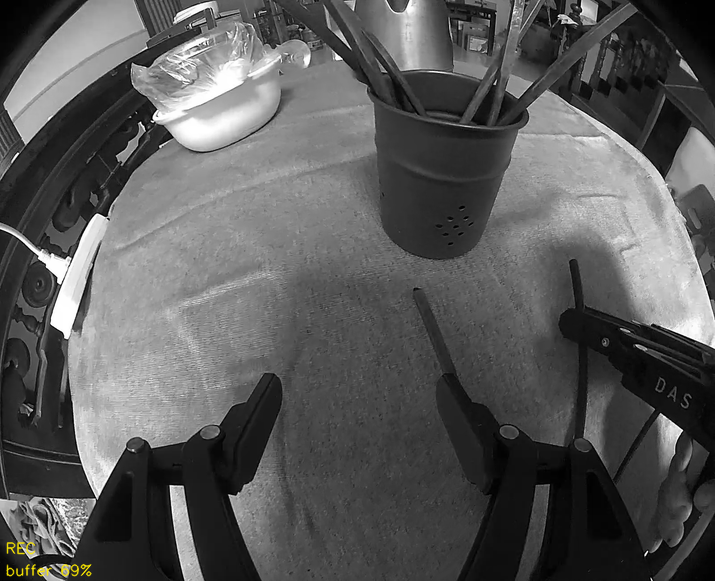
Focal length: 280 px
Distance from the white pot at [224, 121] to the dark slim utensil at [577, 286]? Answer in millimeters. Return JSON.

{"result_mm": 371}

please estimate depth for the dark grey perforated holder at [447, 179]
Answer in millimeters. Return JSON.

{"result_mm": 110}

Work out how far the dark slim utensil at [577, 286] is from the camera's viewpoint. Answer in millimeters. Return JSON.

{"result_mm": 145}

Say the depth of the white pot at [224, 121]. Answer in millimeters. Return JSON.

{"result_mm": 231}

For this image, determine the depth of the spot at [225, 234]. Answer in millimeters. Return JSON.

{"result_mm": 202}

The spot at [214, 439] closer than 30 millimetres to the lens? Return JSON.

{"result": false}

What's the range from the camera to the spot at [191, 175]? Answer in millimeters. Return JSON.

{"result_mm": 253}

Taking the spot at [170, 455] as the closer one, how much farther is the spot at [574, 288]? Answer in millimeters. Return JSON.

{"result_mm": 84}

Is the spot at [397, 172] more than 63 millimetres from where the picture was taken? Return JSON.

{"result": true}

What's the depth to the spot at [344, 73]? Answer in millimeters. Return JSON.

{"result_mm": 347}

